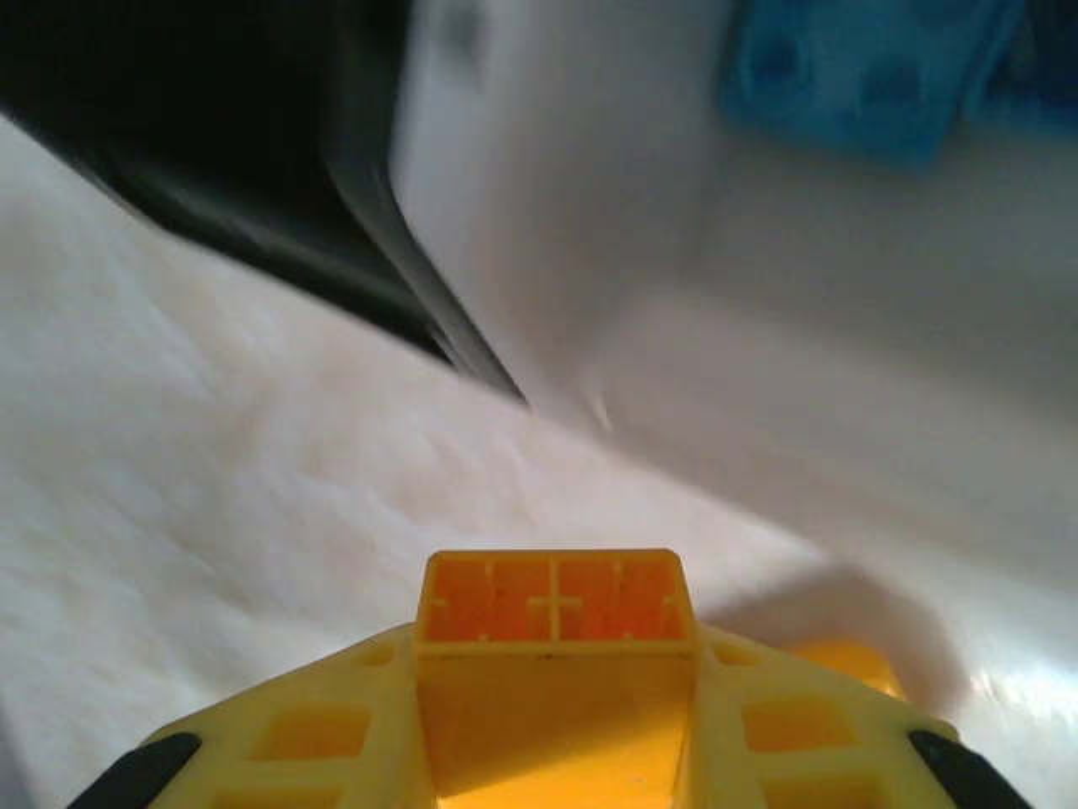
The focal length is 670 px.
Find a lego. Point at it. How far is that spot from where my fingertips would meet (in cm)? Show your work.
Where the fingertips would meet: at (543, 662), depth ≈ 9.3 cm
Lego: at (869, 80), depth ≈ 8.9 cm
Ahead = object depth − fingertip depth = 8.9 − 9.3 = -0.4 cm
Right of the fingertips ≈ 4.4 cm
Down from the fingertips ≈ -8.0 cm
Distance = √(ahead² + right² + down²) = √((-0.4)² + 4.4² + (-8.0)²) = 9.1 cm
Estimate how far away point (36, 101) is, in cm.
13.3
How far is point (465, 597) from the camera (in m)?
0.09
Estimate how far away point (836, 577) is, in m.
0.14
